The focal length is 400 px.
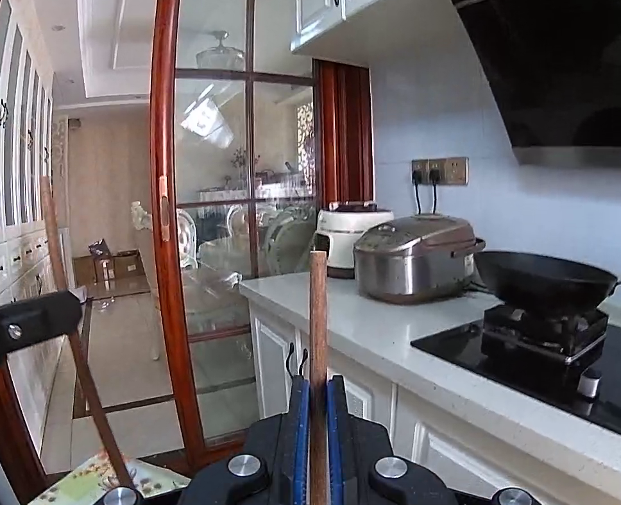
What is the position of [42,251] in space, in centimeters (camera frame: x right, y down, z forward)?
(-196.4, -5.8, 243.3)

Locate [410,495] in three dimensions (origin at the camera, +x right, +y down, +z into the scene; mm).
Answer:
(19, 46, 63)

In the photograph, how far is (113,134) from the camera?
201.42 inches

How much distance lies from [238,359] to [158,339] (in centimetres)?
152.6

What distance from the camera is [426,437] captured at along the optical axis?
62.5 cm

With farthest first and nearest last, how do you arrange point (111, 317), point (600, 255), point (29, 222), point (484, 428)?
1. point (111, 317)
2. point (29, 222)
3. point (600, 255)
4. point (484, 428)

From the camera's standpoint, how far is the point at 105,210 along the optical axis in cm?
522.9

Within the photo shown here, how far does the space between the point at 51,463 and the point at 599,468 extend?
2.01 m

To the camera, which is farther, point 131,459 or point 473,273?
point 473,273

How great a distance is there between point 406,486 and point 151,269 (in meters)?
2.62

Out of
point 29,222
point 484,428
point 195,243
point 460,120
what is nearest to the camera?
point 484,428

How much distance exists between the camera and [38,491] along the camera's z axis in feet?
3.54

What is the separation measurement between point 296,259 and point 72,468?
1414 millimetres

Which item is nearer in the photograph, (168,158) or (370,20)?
(370,20)

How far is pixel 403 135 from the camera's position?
1425 millimetres

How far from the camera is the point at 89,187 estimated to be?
16.509 ft

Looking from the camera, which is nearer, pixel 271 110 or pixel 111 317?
pixel 271 110

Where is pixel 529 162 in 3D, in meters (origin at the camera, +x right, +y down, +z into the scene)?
(0.561, -0.244, 0.896)

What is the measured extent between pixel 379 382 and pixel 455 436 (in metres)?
0.21

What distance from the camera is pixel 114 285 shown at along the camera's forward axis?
16.011ft

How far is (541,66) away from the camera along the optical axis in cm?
69.3

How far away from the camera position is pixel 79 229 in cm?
501.8

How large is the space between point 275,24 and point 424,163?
846mm
